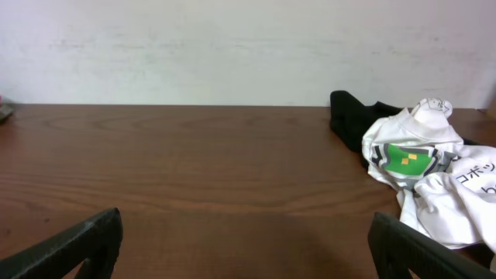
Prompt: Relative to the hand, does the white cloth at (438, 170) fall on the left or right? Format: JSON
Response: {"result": "right"}

